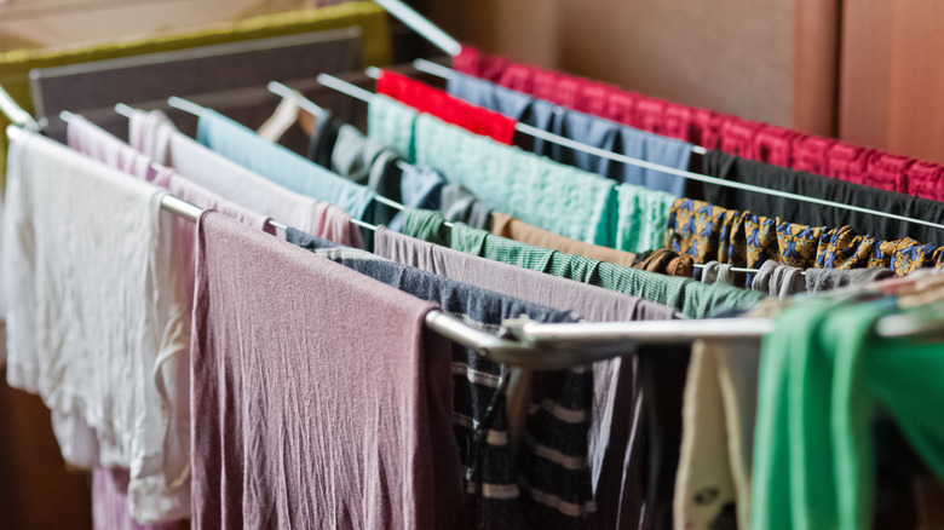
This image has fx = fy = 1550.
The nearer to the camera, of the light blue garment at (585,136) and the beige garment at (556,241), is the beige garment.
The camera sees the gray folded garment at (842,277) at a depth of 5.7 ft.
